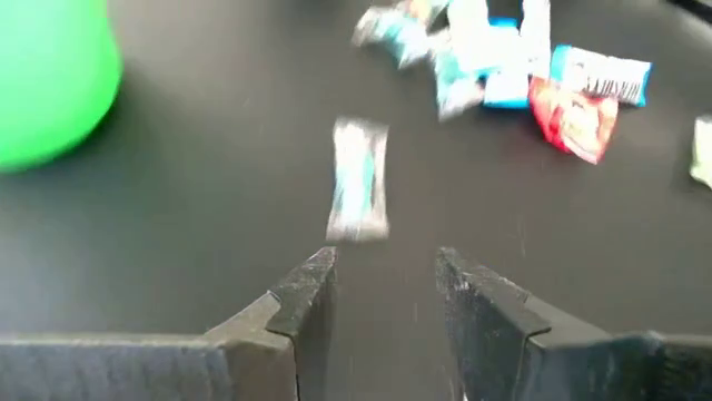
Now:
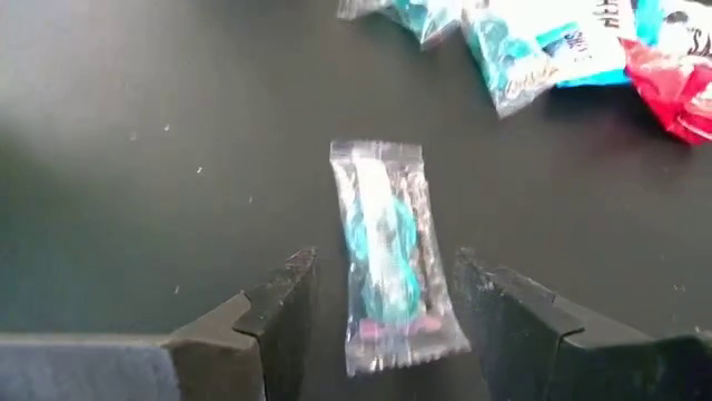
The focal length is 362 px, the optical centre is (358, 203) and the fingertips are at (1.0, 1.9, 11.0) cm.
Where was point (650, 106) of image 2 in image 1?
[540, 124]
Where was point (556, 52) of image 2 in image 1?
[488, 82]
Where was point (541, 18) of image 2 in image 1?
[482, 57]
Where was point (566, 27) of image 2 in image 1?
[498, 65]
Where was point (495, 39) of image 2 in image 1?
[448, 69]
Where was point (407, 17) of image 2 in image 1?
[394, 49]
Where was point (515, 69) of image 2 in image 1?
[456, 89]
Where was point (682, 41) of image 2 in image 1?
[579, 82]
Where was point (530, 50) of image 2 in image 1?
[469, 79]
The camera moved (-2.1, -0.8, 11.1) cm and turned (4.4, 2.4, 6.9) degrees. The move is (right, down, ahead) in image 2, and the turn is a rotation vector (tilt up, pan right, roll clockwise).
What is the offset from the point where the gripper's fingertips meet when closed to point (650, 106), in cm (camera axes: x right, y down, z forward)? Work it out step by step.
Same point in image 1: (540, 124)
Lens distortion: small
With the camera's turn undone = (540, 124) rotated by (-4.4, -2.4, -6.9) degrees = (510, 134)
Parallax in x = 510 - 650 = -140 px
Pixels from centre = 510 - 358 = 152 px
Depth = (focal length · move right - pixels from centre · move ahead) / parallax = (362 · (-2.1) - 152 · 11.1) / (-140) = (-760.2 - 1687.2) / (-140) = -2447.4 / (-140) = 17.5 cm
Right of the camera ≈ 14.3 cm
Down from the camera ≈ -4.8 cm
Offset = (right, down, depth) - fingertips = (14.3, -4.8, 17.5) - (1.0, 1.9, 11.0) = (13.3, -6.7, 6.5) cm
Between the fingers? no
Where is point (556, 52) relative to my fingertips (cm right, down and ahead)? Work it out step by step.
Same point in image 1: (488, 82)
Lens distortion: small
With the camera's turn undone = (488, 82) rotated by (-4.4, -2.4, -6.9) degrees = (455, 100)
Parallax in x = 455 - 556 = -101 px
Pixels from centre = 455 - 358 = 97 px
Depth = (focal length · move right - pixels from centre · move ahead) / parallax = (362 · (-2.1) - 97 · 11.1) / (-101) = (-760.2 - 1076.7) / (-101) = -1836.9 / (-101) = 18.2 cm
Right of the camera ≈ 10.1 cm
Down from the camera ≈ -7.7 cm
Offset = (right, down, depth) - fingertips = (10.1, -7.7, 18.2) - (1.0, 1.9, 11.0) = (9.1, -9.6, 7.2) cm
Between the fingers? no
